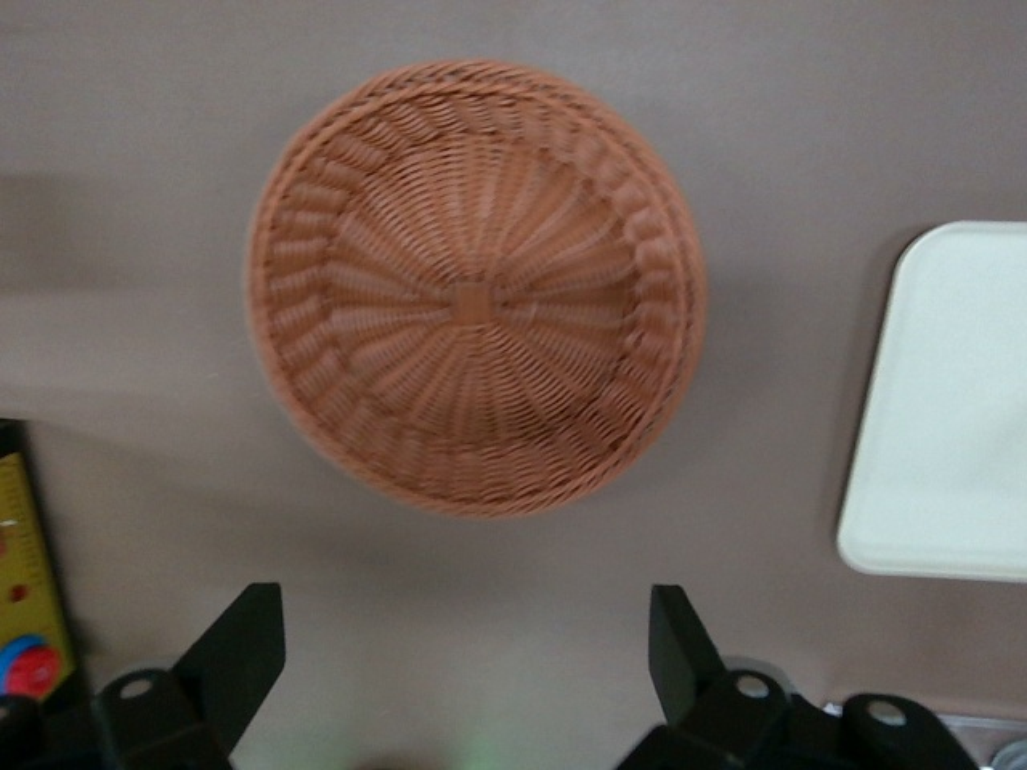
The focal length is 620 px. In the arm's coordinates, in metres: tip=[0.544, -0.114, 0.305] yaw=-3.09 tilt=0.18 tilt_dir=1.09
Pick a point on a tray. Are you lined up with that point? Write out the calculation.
Tray: pixel (949, 401)
Going straight down, the gripper lands at: (536, 337)
Offset right in the picture ≈ 0.295 m
Offset up in the picture ≈ -0.047 m
Picture right, in the arm's axes = (cos(yaw), sin(yaw)) = (cos(-3.09), sin(-3.09)) = (-0.999, -0.052)
Picture up, in the arm's axes = (-sin(yaw), cos(yaw)) = (0.052, -0.999)
Move = offset right × picture right + offset up × picture up = 0.295 × (-0.999, -0.052) + (-0.047) × (0.052, -0.999) = (-0.297, 0.032) m
Goal = tip + move = (0.544, -0.114) + (-0.297, 0.032) = (0.247, -0.082) m
Length of the move = √((-0.297)² + 0.032²) = 0.299 m
Lined up (within 0.02 m)? 0.299 ≥ 0.02, so no
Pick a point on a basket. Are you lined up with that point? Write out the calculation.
Basket: pixel (475, 284)
Going straight down, the gripper lands at: (536, 337)
Offset right in the picture ≈ -0.041 m
Offset up in the picture ≈ 0.037 m
Picture right, in the arm's axes = (cos(yaw), sin(yaw)) = (cos(-3.09), sin(-3.09)) = (-0.999, -0.052)
Picture up, in the arm's axes = (-sin(yaw), cos(yaw)) = (0.052, -0.999)
Move = offset right × picture right + offset up × picture up = -0.041 × (-0.999, -0.052) + 0.037 × (0.052, -0.999) = (0.043, -0.035) m
Goal = tip + move = (0.544, -0.114) + (0.043, -0.035) = (0.587, -0.149) m
Length of the move = √(0.043² + (-0.035)²) = 0.055 m
Lined up (within 0.02 m)? 0.055 ≥ 0.02, so no
